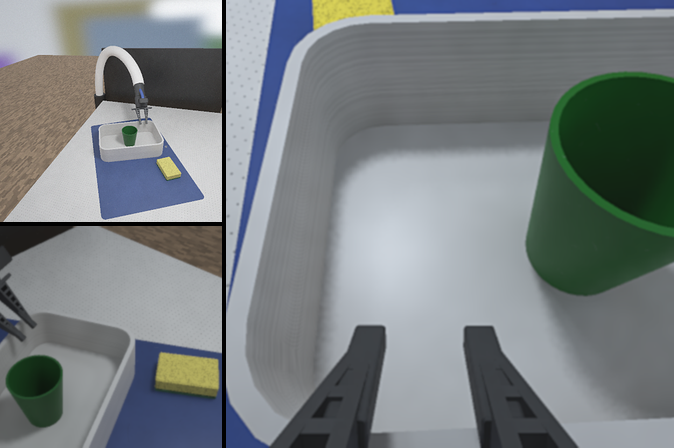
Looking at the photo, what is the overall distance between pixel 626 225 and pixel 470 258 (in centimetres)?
9.4

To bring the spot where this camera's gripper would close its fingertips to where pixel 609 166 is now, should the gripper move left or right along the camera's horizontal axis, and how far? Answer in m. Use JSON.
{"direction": "right", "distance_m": 0.085}

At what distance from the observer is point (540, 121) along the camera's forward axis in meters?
0.248

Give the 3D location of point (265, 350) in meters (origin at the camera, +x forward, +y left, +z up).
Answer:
(0.110, 0.059, -0.040)

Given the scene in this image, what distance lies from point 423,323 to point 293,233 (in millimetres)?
75

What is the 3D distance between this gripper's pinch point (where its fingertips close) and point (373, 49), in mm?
158

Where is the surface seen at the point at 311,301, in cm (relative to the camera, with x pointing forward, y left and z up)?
(16.3, 6.5, -3.6)

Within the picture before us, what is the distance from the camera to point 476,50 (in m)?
0.197

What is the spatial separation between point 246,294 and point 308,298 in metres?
0.054

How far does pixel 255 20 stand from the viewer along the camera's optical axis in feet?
0.979

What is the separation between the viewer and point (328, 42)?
0.176m

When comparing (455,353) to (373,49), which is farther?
(373,49)

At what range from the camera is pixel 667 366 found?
0.562 ft

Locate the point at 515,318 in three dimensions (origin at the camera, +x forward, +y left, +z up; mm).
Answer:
(178, -32, -47)

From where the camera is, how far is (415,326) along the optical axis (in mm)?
173

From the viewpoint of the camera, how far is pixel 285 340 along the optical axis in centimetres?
13.0

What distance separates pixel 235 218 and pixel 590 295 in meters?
0.202

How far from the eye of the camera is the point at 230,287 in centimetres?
18.0

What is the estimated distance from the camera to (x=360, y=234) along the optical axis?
0.196 m

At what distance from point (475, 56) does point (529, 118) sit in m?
0.064

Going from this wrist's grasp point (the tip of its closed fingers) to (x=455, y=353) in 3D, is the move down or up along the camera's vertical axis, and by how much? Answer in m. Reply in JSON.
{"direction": "down", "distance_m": 0.028}

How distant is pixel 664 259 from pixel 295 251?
0.454 feet
